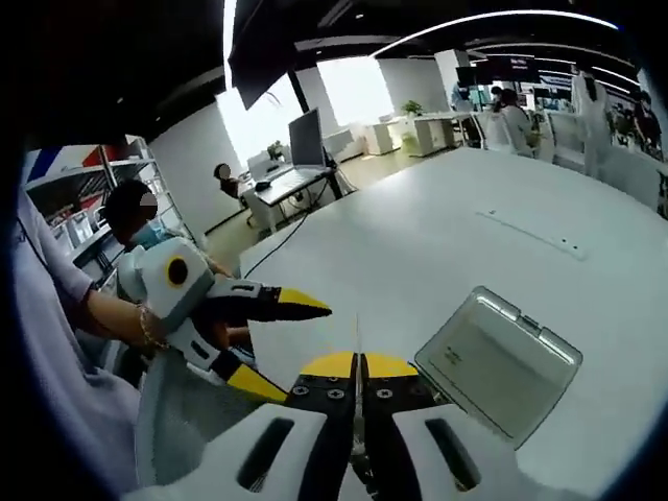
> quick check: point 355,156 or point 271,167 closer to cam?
point 271,167
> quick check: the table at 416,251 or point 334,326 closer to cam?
point 334,326
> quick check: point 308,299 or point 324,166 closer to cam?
point 308,299
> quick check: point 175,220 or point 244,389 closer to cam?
point 244,389
